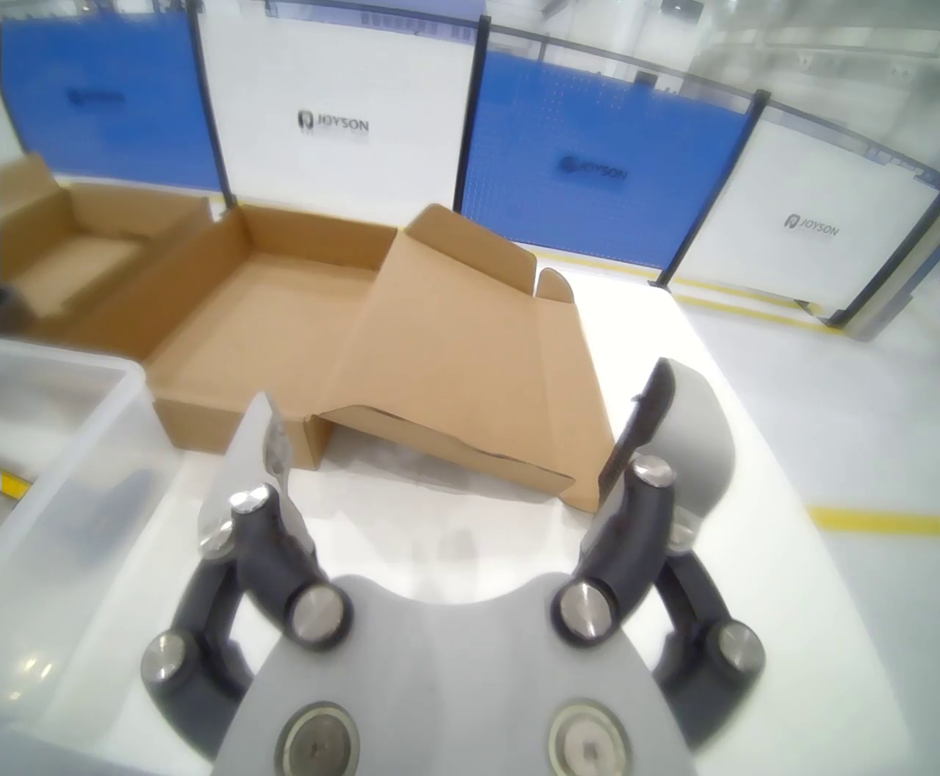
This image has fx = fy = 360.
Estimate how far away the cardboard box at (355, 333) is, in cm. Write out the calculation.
Actual size ≈ 48.7 cm
Opposite edges: (112, 296), (592, 370)
Size in pixels = √((592 - 112)² + (370 - 296)²) = 486 px
Distance from the camera = focal length × actual size / size in pixels = 360 × 48.7 / 486 = 36.1 cm
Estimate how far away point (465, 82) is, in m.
1.807
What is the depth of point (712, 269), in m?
2.507
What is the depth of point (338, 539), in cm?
25.2
